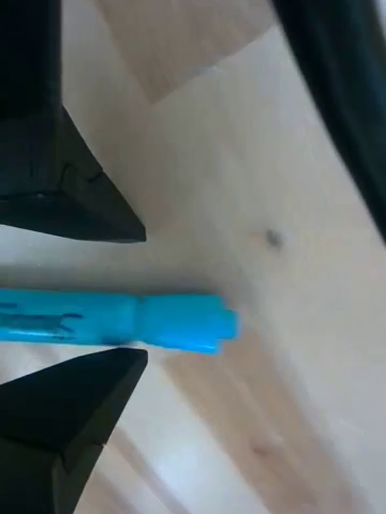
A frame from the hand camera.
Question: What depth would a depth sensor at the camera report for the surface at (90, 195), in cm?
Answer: 6.9

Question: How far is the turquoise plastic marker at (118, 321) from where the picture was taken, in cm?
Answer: 9.4

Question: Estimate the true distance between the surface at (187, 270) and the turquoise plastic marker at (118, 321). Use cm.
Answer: 2.4

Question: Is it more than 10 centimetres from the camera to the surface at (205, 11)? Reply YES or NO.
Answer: NO.

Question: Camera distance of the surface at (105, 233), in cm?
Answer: 8.8

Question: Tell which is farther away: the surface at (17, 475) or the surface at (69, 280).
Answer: surface at (69, 280)

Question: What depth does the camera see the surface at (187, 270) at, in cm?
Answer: 10.1

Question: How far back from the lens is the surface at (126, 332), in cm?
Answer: 9.5

